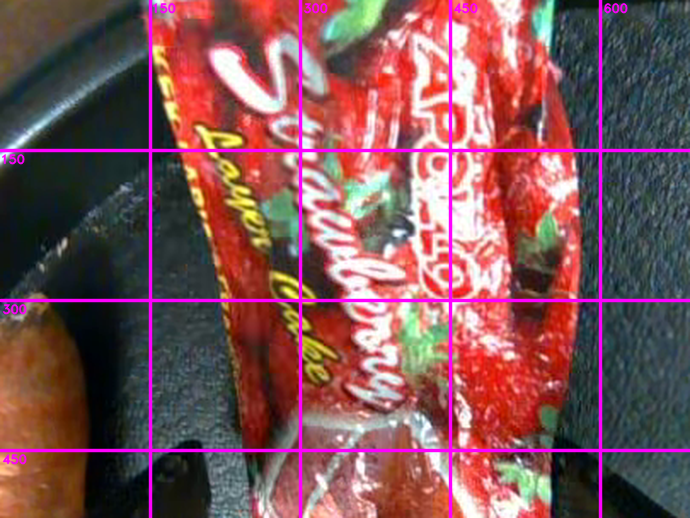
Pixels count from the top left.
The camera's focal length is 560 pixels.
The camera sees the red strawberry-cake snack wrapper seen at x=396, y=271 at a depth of 7.3 cm.
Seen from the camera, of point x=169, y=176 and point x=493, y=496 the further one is point x=169, y=176.
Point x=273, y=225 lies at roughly 7.4 cm from the camera.
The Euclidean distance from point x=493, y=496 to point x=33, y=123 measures 9.1 cm.
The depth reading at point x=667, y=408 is 9.1 cm.
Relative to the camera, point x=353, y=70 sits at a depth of 6.7 cm.
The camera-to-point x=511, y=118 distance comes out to 7.2 cm.
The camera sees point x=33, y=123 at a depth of 9.0 cm.
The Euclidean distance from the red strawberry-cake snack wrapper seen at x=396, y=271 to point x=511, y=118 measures 2.5 cm.
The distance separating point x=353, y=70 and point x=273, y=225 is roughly 2.2 cm.
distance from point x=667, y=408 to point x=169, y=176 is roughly 9.6 cm
